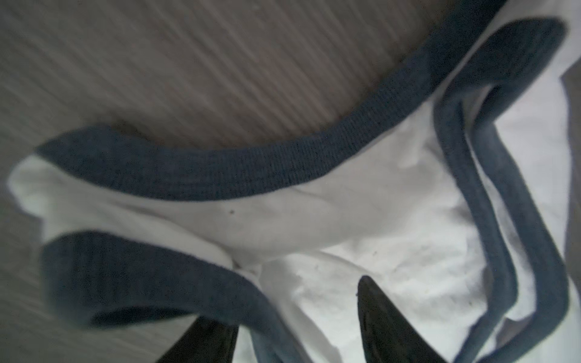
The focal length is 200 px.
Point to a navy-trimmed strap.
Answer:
(141, 270)

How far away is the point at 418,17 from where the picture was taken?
0.079 m

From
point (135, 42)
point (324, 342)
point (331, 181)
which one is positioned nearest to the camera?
point (135, 42)

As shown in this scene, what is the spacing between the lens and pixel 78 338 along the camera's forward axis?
91 mm

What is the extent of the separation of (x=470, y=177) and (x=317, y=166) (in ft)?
0.253

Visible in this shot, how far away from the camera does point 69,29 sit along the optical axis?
62 mm

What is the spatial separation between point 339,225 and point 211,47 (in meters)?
0.088

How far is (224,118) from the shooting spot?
7.7 cm

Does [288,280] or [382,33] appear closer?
[382,33]

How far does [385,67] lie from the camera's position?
3.26 inches

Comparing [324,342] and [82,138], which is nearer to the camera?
[82,138]

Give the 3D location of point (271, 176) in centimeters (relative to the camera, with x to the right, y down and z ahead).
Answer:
(-1.0, 0.0, 8.8)

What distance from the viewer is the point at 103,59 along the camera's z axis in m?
0.066

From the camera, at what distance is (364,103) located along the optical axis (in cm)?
8.6

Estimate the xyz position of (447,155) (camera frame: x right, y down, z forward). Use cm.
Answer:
(7.3, -0.9, 9.8)

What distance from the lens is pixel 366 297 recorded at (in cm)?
8.2

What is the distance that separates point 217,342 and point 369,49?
11.5 centimetres

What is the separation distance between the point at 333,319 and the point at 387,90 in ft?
0.389
